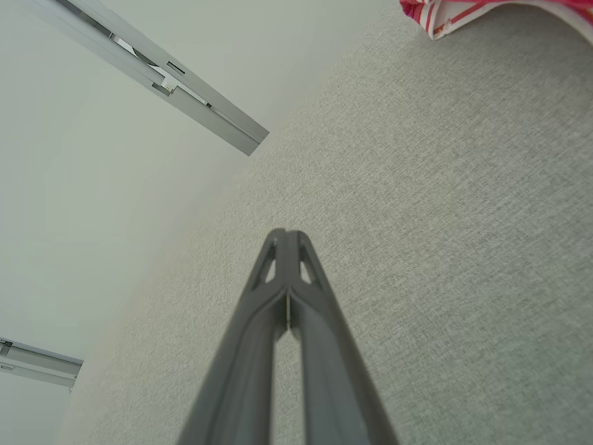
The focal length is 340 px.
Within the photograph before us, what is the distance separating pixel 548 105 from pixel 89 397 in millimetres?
602

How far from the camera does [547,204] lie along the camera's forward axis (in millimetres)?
144

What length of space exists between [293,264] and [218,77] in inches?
25.95

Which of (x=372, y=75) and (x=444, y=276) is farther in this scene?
(x=372, y=75)

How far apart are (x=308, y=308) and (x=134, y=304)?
0.49 metres

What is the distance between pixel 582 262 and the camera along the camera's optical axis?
128mm

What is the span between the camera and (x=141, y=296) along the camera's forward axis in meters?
0.49

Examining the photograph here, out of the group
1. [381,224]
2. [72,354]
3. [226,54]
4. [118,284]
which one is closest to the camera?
[381,224]

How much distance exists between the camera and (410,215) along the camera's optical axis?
0.19 meters

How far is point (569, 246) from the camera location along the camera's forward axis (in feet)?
0.44

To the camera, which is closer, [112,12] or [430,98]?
[430,98]

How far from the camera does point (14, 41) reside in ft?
1.81

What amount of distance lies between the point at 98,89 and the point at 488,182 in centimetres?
70.4

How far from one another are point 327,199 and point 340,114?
9.1 centimetres

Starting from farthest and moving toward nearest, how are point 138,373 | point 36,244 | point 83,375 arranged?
point 36,244 > point 83,375 > point 138,373

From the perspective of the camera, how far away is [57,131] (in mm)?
659

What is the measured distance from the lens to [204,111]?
69.1 centimetres

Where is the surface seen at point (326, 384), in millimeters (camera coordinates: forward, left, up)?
(62, -5, -29)

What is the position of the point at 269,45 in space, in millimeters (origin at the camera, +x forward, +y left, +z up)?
(636, 51, 337)

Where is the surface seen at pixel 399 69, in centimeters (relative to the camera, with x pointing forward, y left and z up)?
(26.0, -7.8, 11.6)

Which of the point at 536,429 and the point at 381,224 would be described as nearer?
the point at 536,429

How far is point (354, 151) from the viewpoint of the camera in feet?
0.83
